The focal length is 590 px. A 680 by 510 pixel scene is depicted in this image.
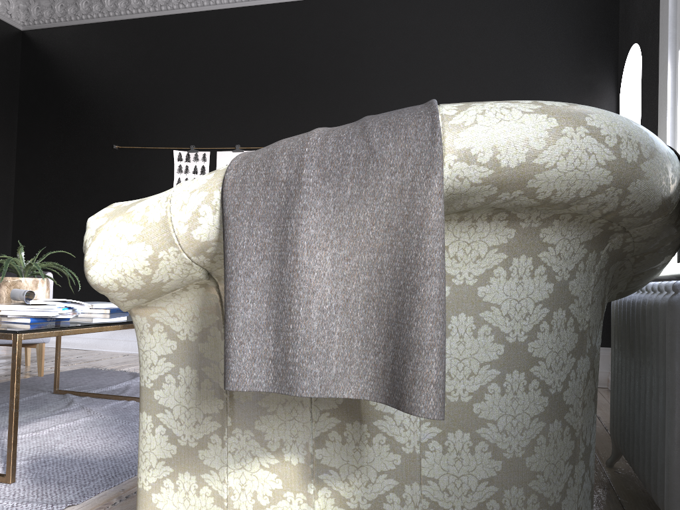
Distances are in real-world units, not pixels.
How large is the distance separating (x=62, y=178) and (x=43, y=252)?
2.72 ft

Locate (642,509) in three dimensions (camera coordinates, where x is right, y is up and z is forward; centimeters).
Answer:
(109, -87, 212)

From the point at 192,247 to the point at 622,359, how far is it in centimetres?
195

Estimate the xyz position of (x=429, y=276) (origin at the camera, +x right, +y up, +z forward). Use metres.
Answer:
(0.15, -0.02, 0.96)

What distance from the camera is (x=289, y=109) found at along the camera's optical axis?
571cm

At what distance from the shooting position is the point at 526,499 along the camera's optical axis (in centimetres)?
122

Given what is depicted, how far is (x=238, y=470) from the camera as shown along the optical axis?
4.20 ft

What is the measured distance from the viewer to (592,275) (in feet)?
4.42

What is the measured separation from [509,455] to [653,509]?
1.31 meters

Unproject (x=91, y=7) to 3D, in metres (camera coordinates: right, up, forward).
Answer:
(-2.66, 2.78, 6.32)

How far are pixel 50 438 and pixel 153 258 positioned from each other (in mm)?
2085

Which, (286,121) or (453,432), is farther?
(286,121)

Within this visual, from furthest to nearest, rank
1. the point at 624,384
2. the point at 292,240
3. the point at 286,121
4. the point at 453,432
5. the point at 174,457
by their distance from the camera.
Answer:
the point at 286,121, the point at 624,384, the point at 174,457, the point at 453,432, the point at 292,240

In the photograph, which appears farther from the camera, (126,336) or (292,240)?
(126,336)

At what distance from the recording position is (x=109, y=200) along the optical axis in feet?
20.5

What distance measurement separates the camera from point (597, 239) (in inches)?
51.0

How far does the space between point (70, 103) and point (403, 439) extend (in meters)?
6.42

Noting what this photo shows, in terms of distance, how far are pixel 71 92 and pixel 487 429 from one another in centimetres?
654

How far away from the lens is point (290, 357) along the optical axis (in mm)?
1001

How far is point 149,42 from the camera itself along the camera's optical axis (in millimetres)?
6177

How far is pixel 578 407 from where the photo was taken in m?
1.34

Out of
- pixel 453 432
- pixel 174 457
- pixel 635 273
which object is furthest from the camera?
pixel 635 273

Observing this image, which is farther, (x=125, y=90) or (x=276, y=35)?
(x=125, y=90)
